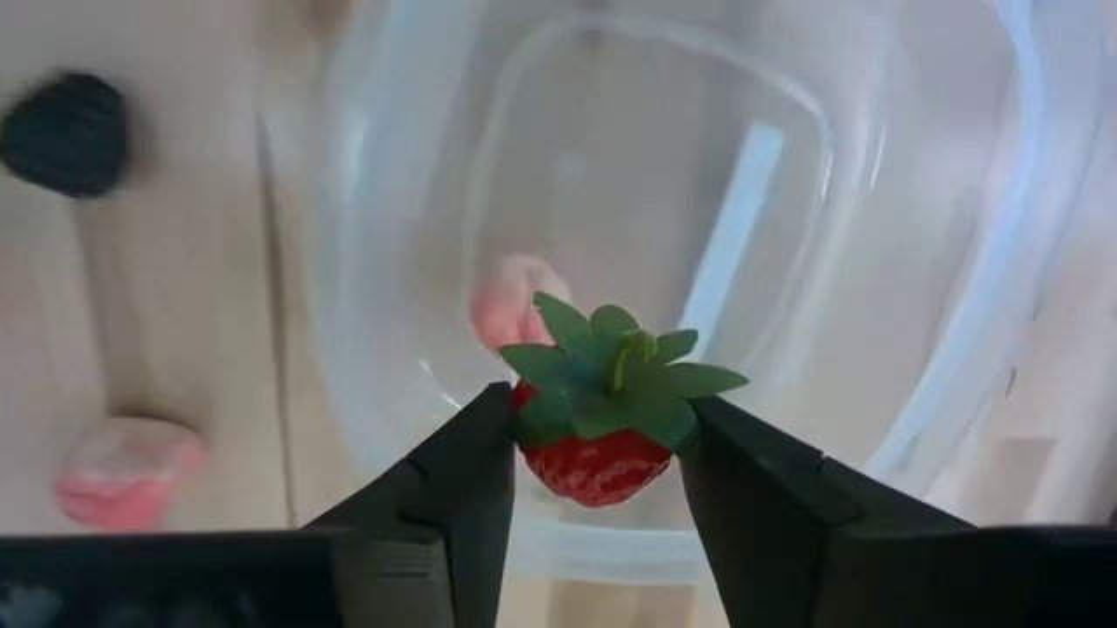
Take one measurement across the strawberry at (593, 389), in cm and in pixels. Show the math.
True span ≈ 3.3 cm
Edge pixels: (528, 461), (647, 331)
Span in the image = sqrt((647 - 528)^2 + (461 - 331)^2) = 176 px
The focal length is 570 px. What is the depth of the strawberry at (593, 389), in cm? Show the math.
Distance = focal length * true span / span in the image = 570 * 3.3 / 176 = 10.7 cm
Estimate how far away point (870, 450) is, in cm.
22.5
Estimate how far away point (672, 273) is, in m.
0.180
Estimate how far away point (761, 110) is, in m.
0.170
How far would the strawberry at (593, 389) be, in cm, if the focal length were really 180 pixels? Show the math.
Distance = focal length * true span / span in the image = 180 * 3.3 / 176 = 3.4 cm
